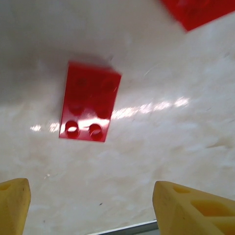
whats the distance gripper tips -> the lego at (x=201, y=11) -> My estimate: 10.9 centimeters.
